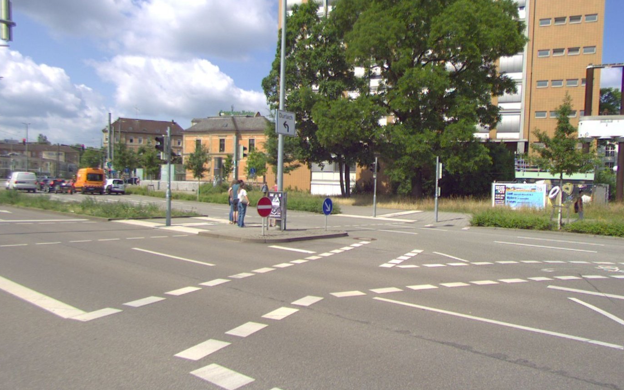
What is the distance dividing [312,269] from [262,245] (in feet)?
12.4

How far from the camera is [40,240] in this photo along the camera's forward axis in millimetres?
10846

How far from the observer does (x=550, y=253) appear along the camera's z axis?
1195 cm

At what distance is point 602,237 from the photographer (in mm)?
18064

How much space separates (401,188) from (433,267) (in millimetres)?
36561

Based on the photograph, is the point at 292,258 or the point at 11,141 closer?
the point at 292,258

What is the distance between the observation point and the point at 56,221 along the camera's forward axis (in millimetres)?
16548

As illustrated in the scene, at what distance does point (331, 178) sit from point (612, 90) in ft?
186

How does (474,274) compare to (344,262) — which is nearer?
(474,274)

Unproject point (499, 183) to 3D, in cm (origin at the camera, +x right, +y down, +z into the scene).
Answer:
(1289, -76, 3046)

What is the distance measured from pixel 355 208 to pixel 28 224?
69.6ft

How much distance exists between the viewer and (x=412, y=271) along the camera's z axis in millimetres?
8447

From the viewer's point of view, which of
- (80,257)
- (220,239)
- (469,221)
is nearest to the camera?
(80,257)

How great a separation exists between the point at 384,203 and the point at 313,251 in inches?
943

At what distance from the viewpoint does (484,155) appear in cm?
3286

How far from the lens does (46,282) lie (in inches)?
253

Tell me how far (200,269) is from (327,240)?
5724 millimetres

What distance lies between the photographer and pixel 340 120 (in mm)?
32039

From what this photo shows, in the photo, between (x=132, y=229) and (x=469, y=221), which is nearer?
(x=132, y=229)

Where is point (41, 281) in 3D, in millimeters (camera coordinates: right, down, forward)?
(-3822, 1182, 6492)

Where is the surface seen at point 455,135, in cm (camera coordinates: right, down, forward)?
(1050, -416, 3252)

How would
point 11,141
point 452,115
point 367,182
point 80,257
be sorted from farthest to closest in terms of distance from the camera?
1. point 11,141
2. point 367,182
3. point 452,115
4. point 80,257

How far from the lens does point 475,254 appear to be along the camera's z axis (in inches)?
438
